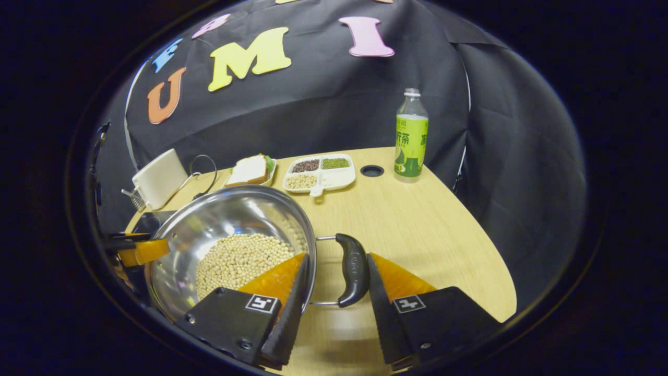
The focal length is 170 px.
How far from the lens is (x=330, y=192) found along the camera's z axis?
12.77 inches

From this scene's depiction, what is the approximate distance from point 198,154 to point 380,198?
2.562 ft

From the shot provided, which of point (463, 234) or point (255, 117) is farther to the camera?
point (255, 117)

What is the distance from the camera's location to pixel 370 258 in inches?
4.94

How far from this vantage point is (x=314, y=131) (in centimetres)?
58.2

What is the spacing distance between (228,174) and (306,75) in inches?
18.42

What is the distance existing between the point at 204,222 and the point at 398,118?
39.7cm

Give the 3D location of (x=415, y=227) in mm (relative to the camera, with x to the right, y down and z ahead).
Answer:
(120, 60, 224)

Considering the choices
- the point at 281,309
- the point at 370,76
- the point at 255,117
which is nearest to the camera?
the point at 281,309

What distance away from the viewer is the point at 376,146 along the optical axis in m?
0.629

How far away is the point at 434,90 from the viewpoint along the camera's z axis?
45.9 cm

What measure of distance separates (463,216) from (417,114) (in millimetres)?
216

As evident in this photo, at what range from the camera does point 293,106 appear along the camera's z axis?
51.6 cm

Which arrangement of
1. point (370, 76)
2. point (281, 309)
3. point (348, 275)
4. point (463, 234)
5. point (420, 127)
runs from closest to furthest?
point (281, 309), point (348, 275), point (463, 234), point (420, 127), point (370, 76)

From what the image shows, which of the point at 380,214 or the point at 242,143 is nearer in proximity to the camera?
the point at 380,214

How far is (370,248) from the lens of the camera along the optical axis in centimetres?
20.7

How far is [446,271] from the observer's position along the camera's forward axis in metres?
0.151

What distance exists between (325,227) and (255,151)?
52.9 cm

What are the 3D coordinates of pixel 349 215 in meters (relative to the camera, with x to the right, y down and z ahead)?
(0.023, 0.043, 0.267)

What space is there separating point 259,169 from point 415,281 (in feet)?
1.324

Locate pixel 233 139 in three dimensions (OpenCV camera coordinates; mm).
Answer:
(-415, -242, 559)

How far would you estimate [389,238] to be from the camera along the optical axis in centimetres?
21.5
